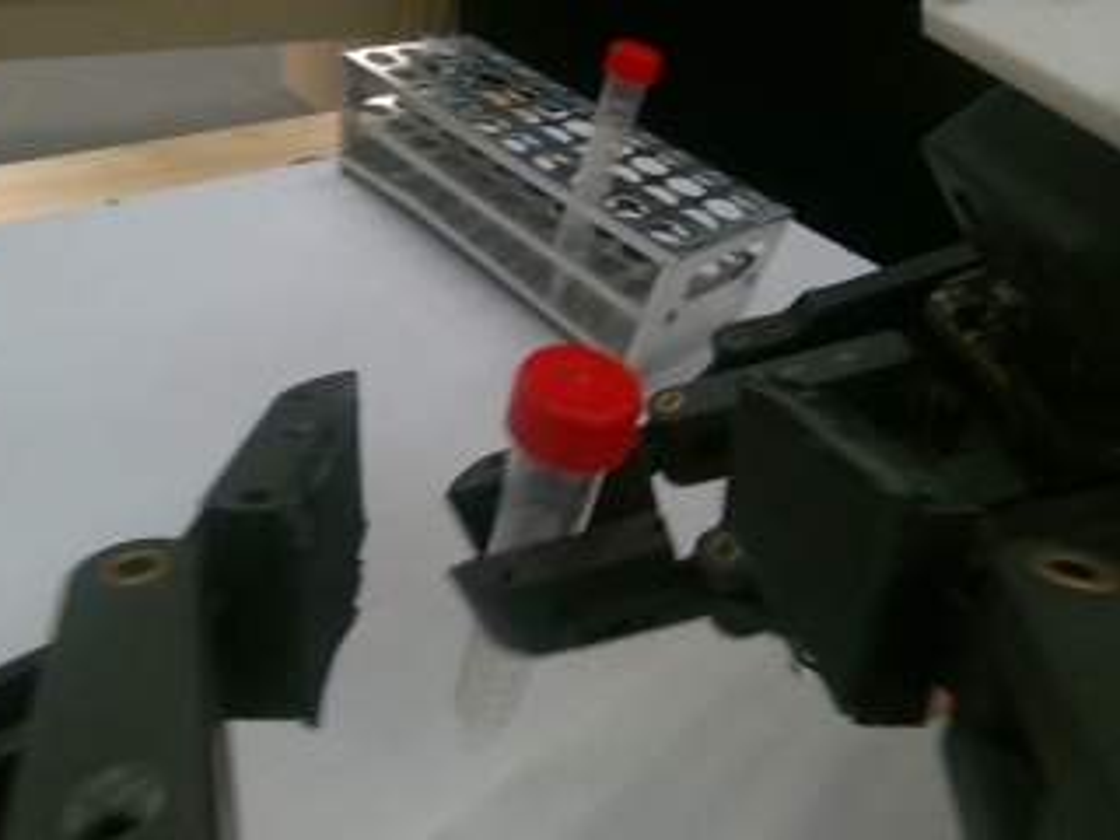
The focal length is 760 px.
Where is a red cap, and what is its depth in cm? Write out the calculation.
Position in the image: (575, 400)
Edges: (512, 396), (635, 421)
Span in the image = √((635 - 512)² + (421 - 396)²) = 126 px
True span ≈ 2.0 cm
Distance from the camera = focal length · true span / span in the image = 760 · 2.0 / 126 = 12.1 cm
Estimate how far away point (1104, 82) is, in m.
0.100
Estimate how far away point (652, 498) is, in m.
0.154
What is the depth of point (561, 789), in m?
0.223
